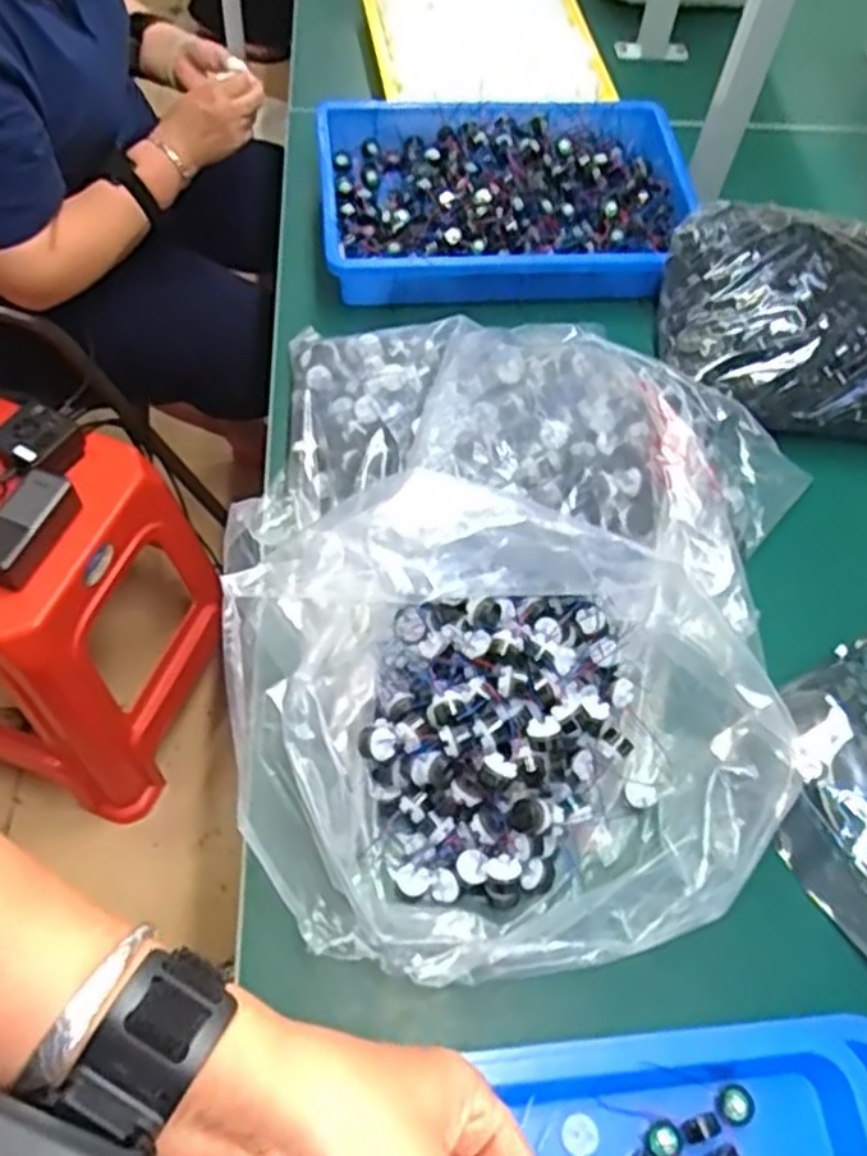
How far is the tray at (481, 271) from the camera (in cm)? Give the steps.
Opposite edges: (320, 204), (695, 202)
Physical span ≈ 38.1 cm
Apparent span = sqrt((695 - 320)^2 + (204 - 202)^2) = 375 px
Focal length ≈ 880 px
Distance = focal length * physical span / apparent span = 880 * 38.1 / 375 = 89.4 cm
